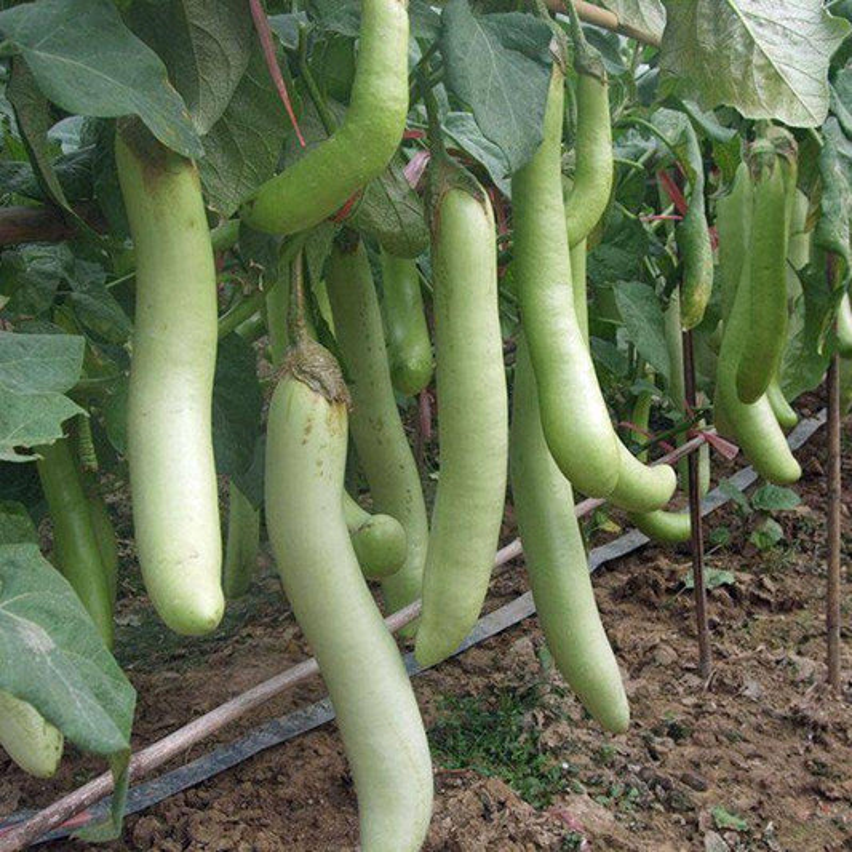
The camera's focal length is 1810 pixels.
1. How far does the wooden stake @ <696, 526> lie from the point of view of this shot?
About 1.74 m
